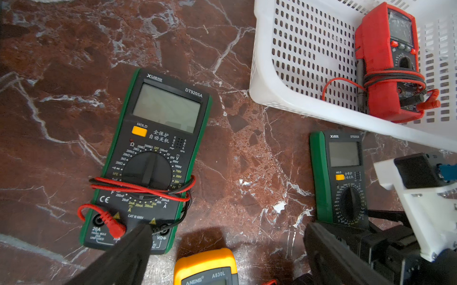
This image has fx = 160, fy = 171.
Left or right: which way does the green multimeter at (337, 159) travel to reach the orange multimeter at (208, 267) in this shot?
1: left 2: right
1: left

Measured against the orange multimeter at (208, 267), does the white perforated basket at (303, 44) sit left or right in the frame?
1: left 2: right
2: right

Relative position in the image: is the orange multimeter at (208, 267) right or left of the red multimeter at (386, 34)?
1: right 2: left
2: left

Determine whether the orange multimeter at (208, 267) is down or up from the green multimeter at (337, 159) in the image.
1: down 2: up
1: down

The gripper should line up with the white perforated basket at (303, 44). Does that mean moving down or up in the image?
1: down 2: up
2: up

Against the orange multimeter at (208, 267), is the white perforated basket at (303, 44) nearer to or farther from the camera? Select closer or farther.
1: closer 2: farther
2: farther

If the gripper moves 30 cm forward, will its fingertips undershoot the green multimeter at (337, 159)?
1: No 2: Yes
1: No

